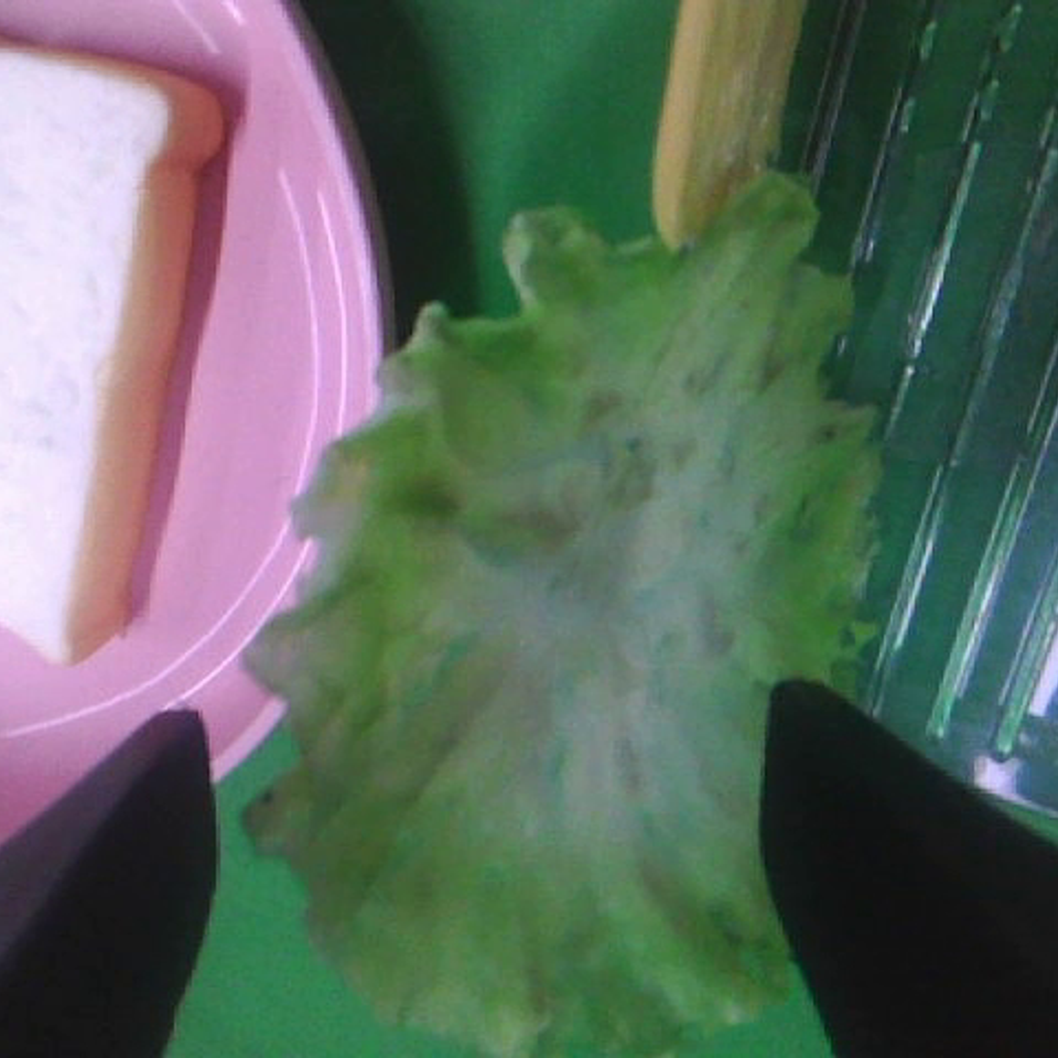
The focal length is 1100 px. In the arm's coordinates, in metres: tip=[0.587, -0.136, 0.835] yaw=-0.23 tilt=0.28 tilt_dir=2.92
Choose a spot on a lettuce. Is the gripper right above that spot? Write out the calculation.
Lettuce: at (578, 660)
Where the gripper would land: (502, 703)
Offset right in the picture ≈ 0.007 m
Offset up in the picture ≈ 0.000 m
Picture right, in the arm's axes = (cos(yaw), sin(yaw)) = (cos(-0.23), sin(-0.23)) = (0.974, -0.228)
Picture up, in the arm's axes = (-sin(yaw), cos(yaw)) = (0.228, 0.974)
Move = offset right × picture right + offset up × picture up = 0.007 × (0.974, -0.228) + 0.000 × (0.228, 0.974) = (0.007, -0.002) m
Goal = tip + move = (0.587, -0.136) + (0.007, -0.002) = (0.594, -0.138) m
Length of the move = √(0.007² + (-0.002)²) = 0.007 m
Lined up (within 0.02 m)? 0.007 < 0.02, so yes
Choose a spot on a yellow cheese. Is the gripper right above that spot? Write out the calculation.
Yellow cheese: at (721, 100)
Where the gripper would land: (502, 703)
Offset right in the picture ≈ 0.019 m
Offset up in the picture ≈ 0.069 m
Picture right, in the arm's axes = (cos(yaw), sin(yaw)) = (cos(-0.23), sin(-0.23)) = (0.974, -0.228)
Picture up, in the arm's axes = (-sin(yaw), cos(yaw)) = (0.228, 0.974)
Move = offset right × picture right + offset up × picture up = 0.019 × (0.974, -0.228) + 0.069 × (0.228, 0.974) = (0.034, 0.063) m
Goal = tip + move = (0.587, -0.136) + (0.034, 0.063) = (0.621, -0.073) m
Length of the move = √(0.034² + 0.063²) = 0.072 m
Lined up (within 0.02 m)? 0.072 ≥ 0.02, so no
